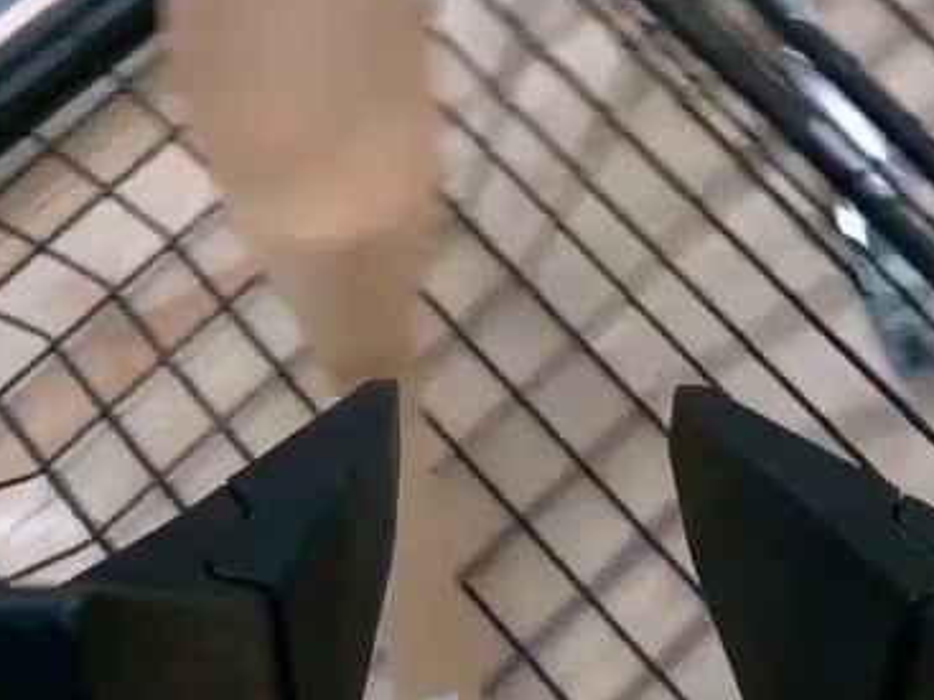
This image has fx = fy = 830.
Aligning the claw with the pale wooden spoon at (311,108) in the gripper's own frame takes 4cm left and 4cm up.
The pale wooden spoon at (311,108) sits 15cm from the camera.
